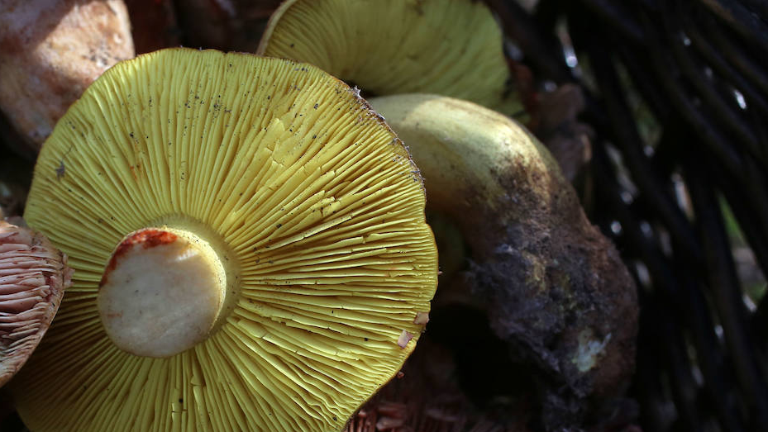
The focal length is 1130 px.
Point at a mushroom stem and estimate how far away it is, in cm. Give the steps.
Location: (527, 246)
Endpoints: (426, 94), (615, 396)
Span in the image = sqrt((615 - 426)^2 + (396 - 94)^2) = 356 px
Physical span ≈ 6.6 cm
Distance = focal length * physical span / span in the image = 1130 * 6.6 / 356 = 20.9 cm
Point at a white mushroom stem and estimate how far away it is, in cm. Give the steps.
Location: (162, 291)
Endpoints: (116, 344), (208, 241)
Span in the image = sqrt((208 - 116)^2 + (344 - 241)^2) = 138 px
Physical span ≈ 2.3 cm
Distance = focal length * physical span / span in the image = 1130 * 2.3 / 138 = 18.8 cm
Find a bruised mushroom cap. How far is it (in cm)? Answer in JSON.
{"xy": [220, 273], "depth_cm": 18.7}
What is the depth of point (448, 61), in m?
0.239
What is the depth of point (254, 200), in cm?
18.7
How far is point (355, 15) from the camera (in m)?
0.218
